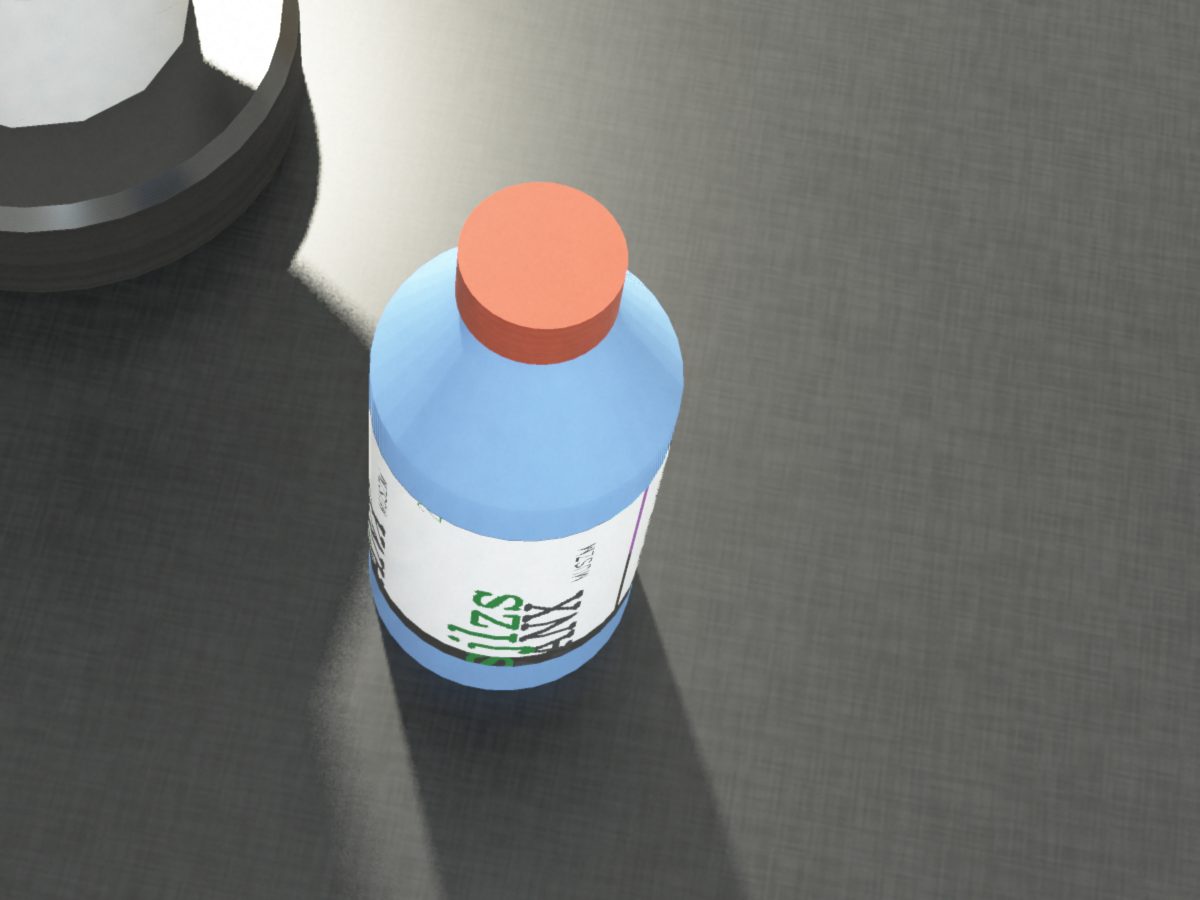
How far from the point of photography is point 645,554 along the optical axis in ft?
1.712

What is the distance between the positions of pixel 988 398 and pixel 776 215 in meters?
0.071

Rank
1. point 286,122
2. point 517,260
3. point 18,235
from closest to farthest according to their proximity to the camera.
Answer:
point 517,260, point 18,235, point 286,122

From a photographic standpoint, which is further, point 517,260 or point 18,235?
point 18,235

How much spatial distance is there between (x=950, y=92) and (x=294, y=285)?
180 millimetres

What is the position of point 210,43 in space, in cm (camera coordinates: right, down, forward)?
(-9.2, -9.6, 53.2)

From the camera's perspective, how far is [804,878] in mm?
491

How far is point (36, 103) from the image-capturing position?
0.510 metres

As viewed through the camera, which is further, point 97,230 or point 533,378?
point 97,230

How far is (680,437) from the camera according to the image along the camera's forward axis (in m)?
0.536

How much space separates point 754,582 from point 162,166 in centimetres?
16.6

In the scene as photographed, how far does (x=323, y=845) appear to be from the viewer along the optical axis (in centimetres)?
48.4

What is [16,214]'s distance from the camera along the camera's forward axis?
508 millimetres

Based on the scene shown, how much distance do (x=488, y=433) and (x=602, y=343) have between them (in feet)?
0.087

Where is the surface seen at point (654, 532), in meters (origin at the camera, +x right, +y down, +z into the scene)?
(0.013, 0.019, 0.525)

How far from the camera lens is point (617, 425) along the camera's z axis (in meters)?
0.416

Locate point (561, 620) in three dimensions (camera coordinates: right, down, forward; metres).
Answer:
(-0.008, 0.036, 0.472)

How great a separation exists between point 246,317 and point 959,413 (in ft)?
0.570

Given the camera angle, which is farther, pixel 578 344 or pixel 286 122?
pixel 286 122

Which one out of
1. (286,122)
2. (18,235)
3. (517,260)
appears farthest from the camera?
(286,122)

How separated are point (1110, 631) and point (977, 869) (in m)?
0.068

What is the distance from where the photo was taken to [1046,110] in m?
0.589

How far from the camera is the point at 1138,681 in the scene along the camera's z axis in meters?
0.519
